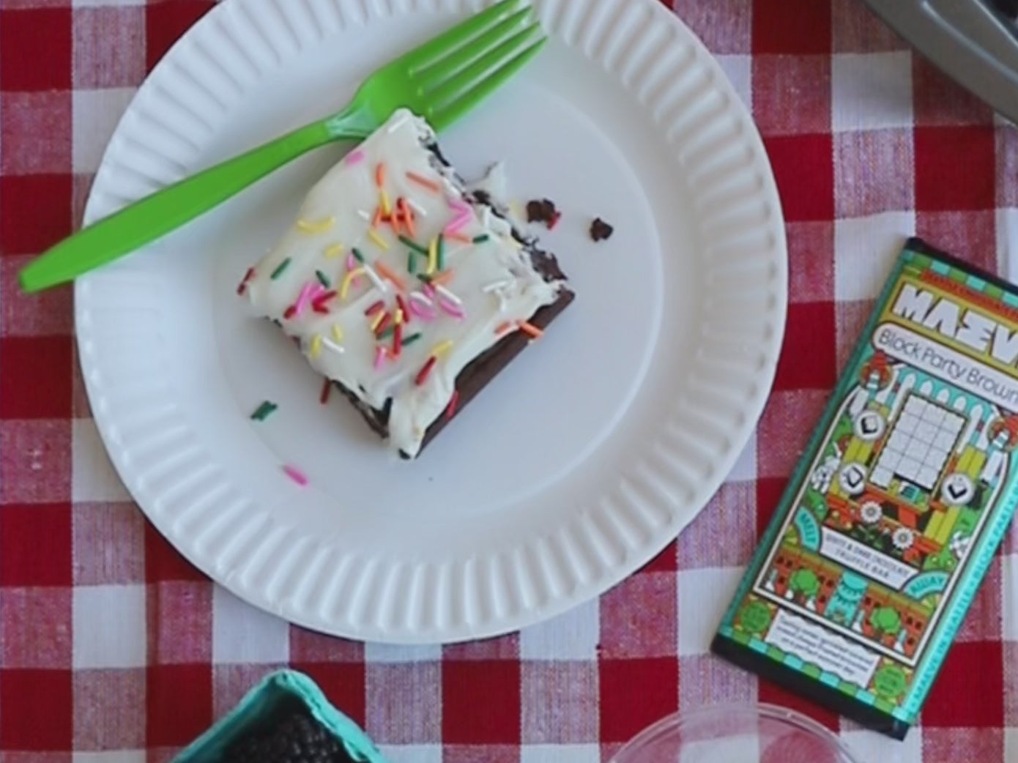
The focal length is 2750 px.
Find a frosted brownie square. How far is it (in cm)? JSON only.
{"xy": [406, 285], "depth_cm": 76.5}
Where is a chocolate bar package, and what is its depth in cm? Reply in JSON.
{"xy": [904, 490], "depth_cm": 78.8}
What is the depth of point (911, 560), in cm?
78.9
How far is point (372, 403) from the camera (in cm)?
77.5
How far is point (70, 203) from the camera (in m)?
0.805
